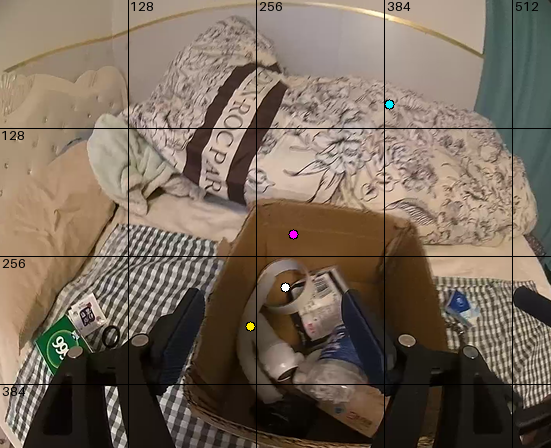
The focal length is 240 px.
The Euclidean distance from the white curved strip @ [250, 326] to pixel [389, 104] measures 24.1 inches.
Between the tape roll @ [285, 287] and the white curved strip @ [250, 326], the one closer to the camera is the white curved strip.
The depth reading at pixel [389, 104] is 21.0 inches.
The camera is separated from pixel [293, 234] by 13.7 inches.
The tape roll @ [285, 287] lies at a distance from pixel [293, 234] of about 3.7 inches.
